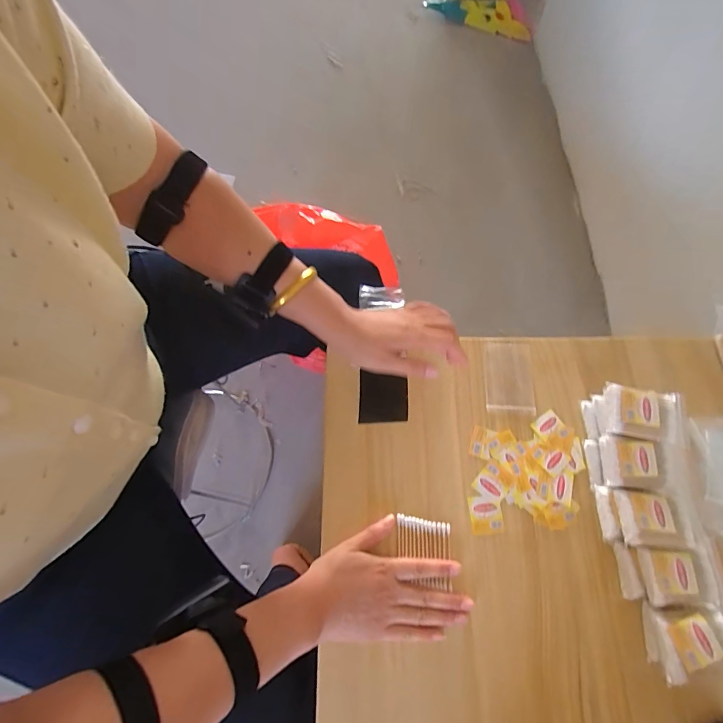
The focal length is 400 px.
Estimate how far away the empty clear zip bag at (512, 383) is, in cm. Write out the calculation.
Edges: (507, 341), (512, 414)
Real size ≈ 10.0 cm
Size in the image = √((512 − 507)² + (414 − 341)²) = 73 px
Depth = focal length × real size / size in the image = 400 × 10.0 / 73 = 54.8 cm
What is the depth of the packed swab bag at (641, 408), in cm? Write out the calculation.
Edges: (604, 407), (680, 420)
Real size ≈ 9.2 cm
Size in the image = √((680 − 604)² + (420 − 407)²) = 77 px
Depth = focal length × real size / size in the image = 400 × 9.2 / 77 = 47.8 cm
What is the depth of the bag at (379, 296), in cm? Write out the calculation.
Edges: (358, 297), (405, 300)
Real size ≈ 6.6 cm
Size in the image = √((405 − 358)² + (300 − 297)²) = 47 px
Depth = focal length × real size / size in the image = 400 × 6.6 / 47 = 56.2 cm
